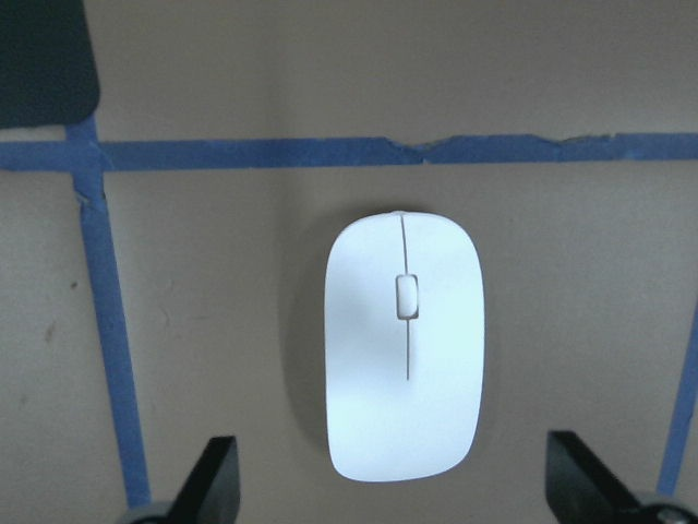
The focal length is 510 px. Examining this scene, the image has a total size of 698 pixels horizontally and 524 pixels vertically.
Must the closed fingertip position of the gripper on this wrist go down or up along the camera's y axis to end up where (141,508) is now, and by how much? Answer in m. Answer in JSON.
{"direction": "down", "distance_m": 0.047}

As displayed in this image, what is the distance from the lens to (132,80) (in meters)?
0.17

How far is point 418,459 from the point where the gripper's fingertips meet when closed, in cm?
4.1

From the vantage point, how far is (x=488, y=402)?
0.22m

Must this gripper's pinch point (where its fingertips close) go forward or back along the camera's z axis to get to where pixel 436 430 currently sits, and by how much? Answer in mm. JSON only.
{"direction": "forward", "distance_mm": 29}

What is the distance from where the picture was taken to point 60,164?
0.560 feet

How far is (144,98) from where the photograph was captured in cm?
16.7

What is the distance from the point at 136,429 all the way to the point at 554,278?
0.18 m

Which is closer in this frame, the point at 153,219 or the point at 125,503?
the point at 153,219

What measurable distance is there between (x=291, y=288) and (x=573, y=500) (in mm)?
113

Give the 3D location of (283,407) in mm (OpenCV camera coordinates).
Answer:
(-28, 59, 207)

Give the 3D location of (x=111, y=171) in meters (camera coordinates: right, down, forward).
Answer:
(-0.082, -0.031, 0.173)

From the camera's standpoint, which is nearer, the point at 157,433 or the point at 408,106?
the point at 408,106

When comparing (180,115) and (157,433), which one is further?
(157,433)

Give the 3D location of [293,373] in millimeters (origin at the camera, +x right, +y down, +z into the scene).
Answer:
(-23, 45, 203)

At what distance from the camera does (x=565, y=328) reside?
0.685 feet

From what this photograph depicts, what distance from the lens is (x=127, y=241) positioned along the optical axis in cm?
18.1

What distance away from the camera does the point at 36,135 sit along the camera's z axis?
0.17m

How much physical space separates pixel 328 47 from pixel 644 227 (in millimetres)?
139

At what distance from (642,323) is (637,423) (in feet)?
0.16

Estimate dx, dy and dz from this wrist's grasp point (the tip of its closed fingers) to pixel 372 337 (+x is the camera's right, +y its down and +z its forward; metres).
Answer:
(-0.004, -0.031, 0.015)

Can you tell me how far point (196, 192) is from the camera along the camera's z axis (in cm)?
17.8

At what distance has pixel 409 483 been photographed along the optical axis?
0.736 feet

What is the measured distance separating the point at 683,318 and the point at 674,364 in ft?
0.07

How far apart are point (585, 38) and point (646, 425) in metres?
0.17
